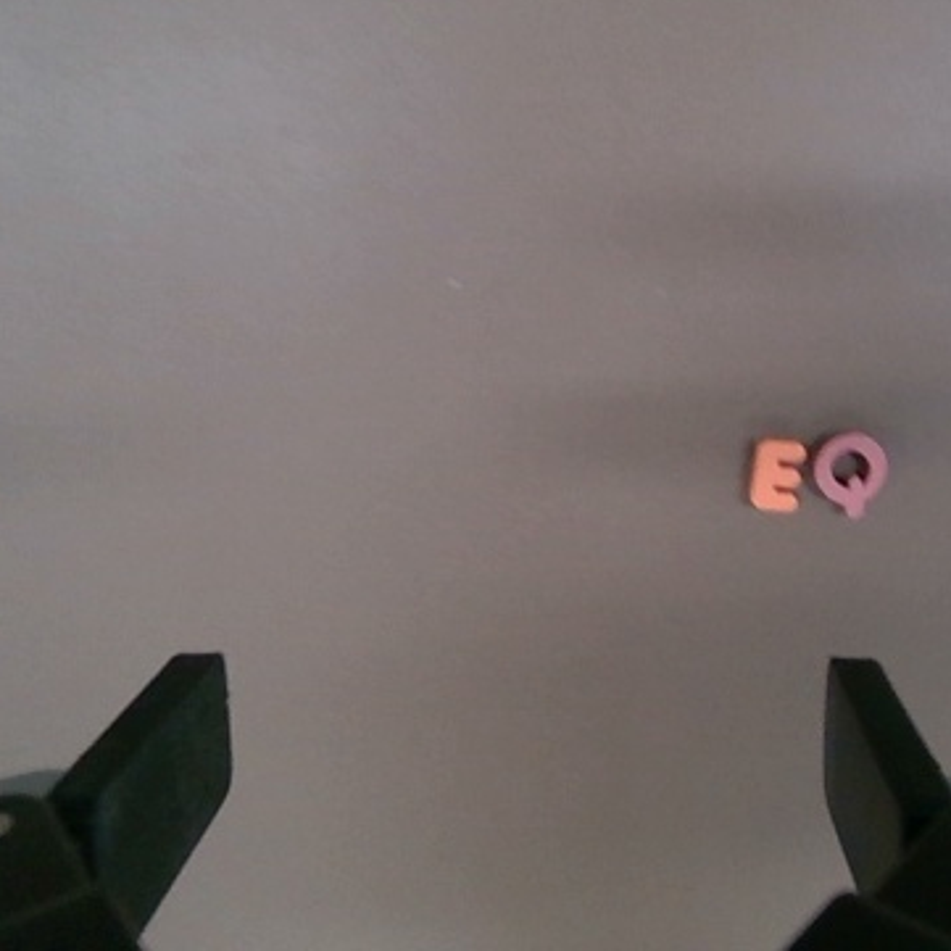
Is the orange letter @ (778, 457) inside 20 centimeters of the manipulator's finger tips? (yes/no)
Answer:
no
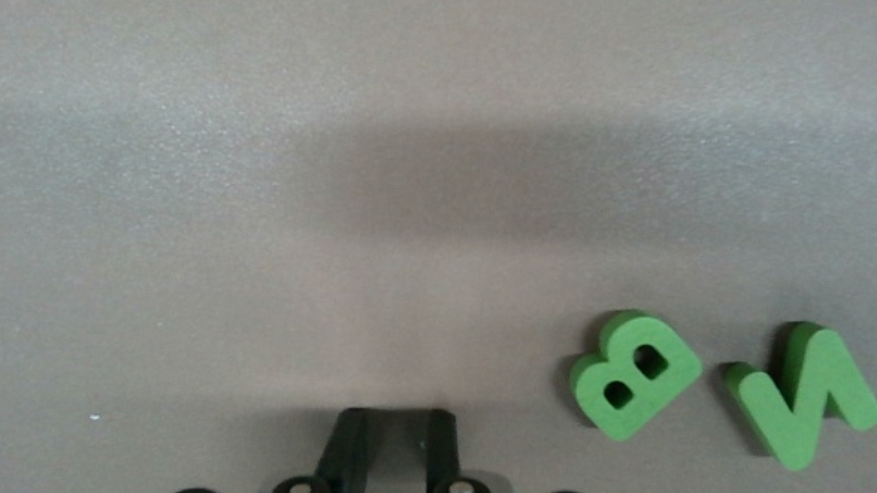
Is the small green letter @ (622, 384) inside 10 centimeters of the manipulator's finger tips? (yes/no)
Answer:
yes
